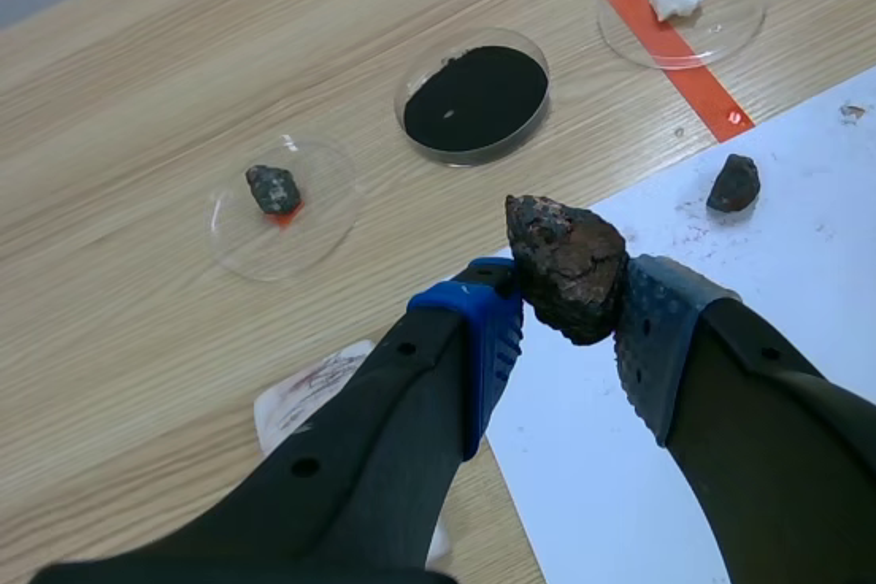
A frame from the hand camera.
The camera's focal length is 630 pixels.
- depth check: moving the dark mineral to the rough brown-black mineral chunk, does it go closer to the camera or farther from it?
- closer
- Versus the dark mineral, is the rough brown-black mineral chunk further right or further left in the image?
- left
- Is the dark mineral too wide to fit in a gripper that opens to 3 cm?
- no
